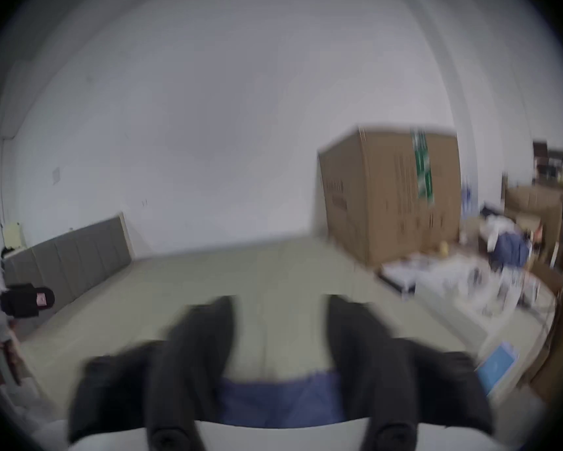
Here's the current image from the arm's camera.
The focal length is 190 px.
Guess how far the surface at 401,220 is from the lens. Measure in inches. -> Roughly 23.6in.
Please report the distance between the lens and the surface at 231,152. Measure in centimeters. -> Roughly 109.8cm.
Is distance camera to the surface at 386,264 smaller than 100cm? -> Yes.
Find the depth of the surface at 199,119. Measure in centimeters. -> Roughly 102.8cm.
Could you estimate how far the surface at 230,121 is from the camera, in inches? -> Roughly 41.2in.
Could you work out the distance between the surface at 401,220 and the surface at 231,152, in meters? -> Roughly 1.012m.
